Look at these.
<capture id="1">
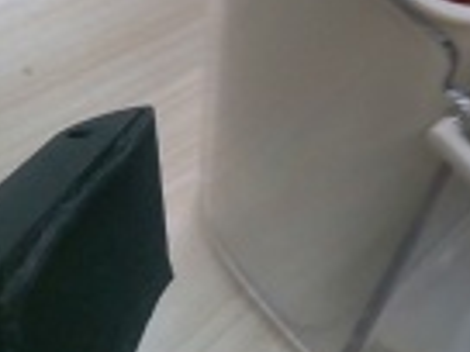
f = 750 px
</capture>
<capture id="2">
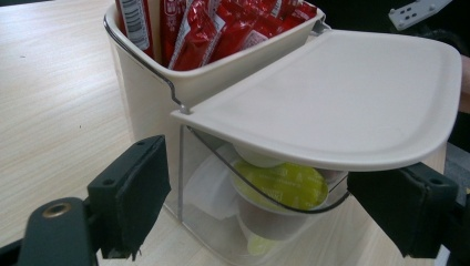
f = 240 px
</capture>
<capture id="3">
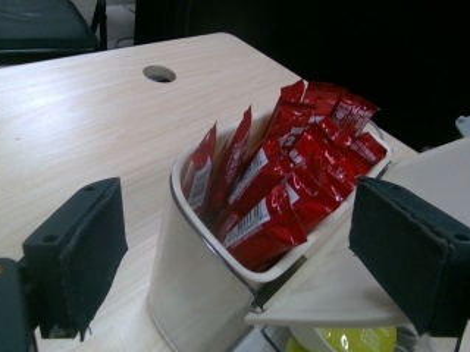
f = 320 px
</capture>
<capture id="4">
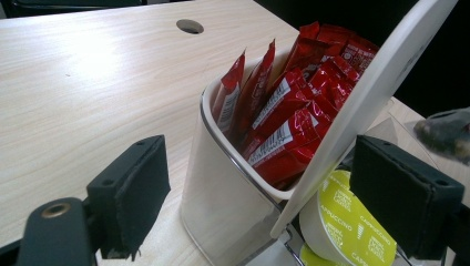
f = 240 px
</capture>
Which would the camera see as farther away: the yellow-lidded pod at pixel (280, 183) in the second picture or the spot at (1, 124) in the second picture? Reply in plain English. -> It's the spot at (1, 124) in the second picture.
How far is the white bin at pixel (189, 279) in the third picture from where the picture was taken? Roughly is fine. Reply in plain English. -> Roughly 16 centimeters from the viewpoint.
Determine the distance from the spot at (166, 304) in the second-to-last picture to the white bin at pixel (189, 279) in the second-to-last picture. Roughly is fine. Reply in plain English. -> ~5 centimeters
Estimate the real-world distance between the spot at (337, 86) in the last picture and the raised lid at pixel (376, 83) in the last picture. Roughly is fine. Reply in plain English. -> Roughly 10 centimeters in a straight line.
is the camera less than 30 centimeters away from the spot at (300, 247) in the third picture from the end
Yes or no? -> Yes
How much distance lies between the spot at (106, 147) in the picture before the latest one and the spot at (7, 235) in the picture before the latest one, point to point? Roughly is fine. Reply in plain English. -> It's about 13 centimeters.
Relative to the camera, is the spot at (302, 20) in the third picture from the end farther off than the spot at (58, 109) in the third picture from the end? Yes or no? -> No
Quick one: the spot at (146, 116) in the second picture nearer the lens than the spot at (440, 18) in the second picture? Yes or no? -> Yes
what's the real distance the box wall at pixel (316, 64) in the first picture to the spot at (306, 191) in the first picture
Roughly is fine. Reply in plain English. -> About 4 centimeters, straight-line.
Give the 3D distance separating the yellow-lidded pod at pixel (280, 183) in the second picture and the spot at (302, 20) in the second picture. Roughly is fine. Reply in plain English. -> 13 centimeters
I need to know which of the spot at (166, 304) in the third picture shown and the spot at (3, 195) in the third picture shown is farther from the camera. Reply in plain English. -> The spot at (3, 195) in the third picture shown is further away.
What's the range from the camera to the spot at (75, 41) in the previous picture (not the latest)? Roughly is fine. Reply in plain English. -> 90 centimeters.
